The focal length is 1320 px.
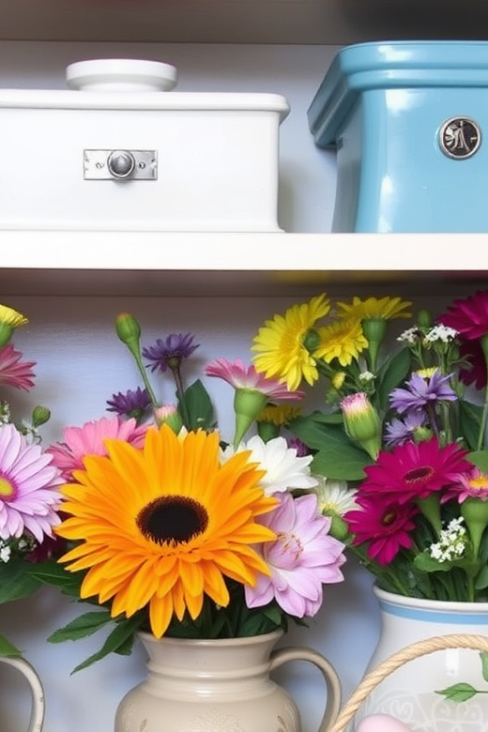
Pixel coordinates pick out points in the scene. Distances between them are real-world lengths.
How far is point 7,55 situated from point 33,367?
275 mm

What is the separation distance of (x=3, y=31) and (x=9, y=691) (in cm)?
58

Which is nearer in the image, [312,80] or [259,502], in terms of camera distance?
[259,502]

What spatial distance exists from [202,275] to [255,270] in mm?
74

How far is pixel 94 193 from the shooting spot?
96cm

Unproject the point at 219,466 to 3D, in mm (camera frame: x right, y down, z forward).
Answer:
(-17, 68, 892)

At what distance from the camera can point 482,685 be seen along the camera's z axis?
0.97 metres

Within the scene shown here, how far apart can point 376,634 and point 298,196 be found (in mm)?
405

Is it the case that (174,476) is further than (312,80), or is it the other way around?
(312,80)

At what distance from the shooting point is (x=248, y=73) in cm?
121

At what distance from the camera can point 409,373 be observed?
1121 mm

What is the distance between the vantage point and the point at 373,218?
0.99 meters

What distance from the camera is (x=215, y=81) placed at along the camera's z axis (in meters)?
1.20

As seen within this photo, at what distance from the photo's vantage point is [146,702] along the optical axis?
0.97 meters

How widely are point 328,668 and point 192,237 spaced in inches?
14.1

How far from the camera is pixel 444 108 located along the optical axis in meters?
1.00

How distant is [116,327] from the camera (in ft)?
3.69

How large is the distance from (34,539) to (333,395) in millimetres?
264

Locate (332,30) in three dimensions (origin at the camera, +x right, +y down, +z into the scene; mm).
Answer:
(75, -283, 1156)

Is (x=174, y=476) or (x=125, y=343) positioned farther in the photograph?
(x=125, y=343)

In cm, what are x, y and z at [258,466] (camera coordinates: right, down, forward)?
(1, 7, 92)
